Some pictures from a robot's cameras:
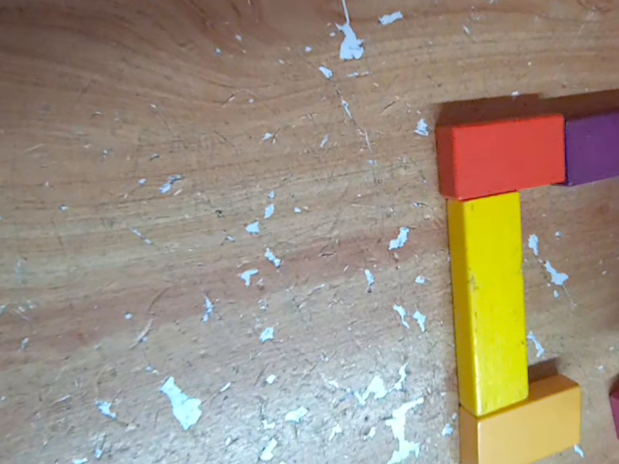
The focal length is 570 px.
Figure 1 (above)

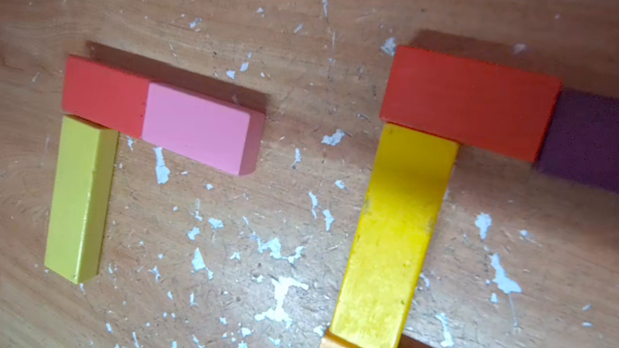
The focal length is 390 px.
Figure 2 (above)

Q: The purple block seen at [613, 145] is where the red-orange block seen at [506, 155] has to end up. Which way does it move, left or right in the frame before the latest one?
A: right
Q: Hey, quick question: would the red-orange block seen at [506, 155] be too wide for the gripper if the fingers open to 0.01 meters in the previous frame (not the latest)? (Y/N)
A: Y
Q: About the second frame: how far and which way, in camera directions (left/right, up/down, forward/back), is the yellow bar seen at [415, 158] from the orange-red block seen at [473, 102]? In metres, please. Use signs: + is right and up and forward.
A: [-0.019, -0.019, 0.010]
